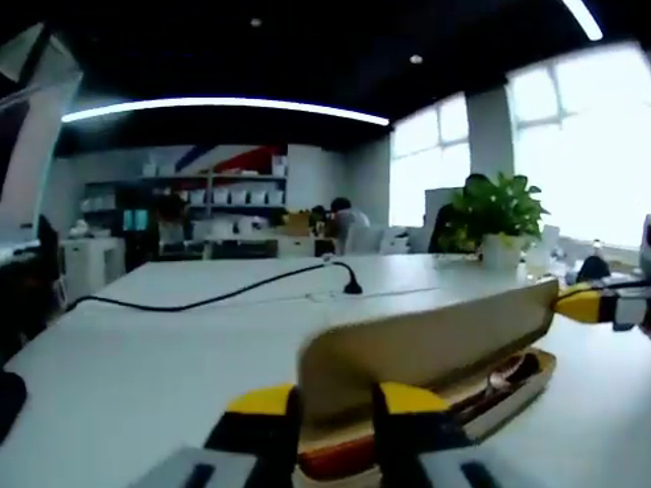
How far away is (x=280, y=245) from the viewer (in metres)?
2.833

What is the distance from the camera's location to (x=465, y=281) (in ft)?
2.171

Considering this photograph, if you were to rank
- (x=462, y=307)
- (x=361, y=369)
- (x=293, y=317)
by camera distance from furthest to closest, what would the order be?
1. (x=293, y=317)
2. (x=462, y=307)
3. (x=361, y=369)

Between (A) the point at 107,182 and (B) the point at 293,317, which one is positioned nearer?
(B) the point at 293,317

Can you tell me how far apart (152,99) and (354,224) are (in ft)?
9.915

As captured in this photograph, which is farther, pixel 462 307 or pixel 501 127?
pixel 501 127

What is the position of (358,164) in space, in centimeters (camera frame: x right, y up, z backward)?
(62.7, 155.5, -518.7)

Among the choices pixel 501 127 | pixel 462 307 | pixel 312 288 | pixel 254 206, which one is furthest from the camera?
pixel 254 206

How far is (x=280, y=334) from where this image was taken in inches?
12.65

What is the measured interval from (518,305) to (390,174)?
443.2cm

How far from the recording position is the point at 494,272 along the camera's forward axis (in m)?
0.800

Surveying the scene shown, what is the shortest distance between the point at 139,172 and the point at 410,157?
4581 millimetres

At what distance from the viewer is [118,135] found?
3.749m

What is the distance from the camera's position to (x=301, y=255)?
115.70 inches

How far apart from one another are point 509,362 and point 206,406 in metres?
0.236

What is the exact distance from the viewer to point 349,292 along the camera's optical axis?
525 millimetres

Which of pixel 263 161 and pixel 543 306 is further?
pixel 263 161

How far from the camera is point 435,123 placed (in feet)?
10.893

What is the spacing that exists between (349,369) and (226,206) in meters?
4.852

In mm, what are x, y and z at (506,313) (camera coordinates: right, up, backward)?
(120, -44, -151)

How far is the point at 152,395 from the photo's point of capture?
0.165m

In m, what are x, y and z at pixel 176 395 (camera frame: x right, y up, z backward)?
(-0.122, -0.118, -0.173)

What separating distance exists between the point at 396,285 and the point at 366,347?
0.527 metres
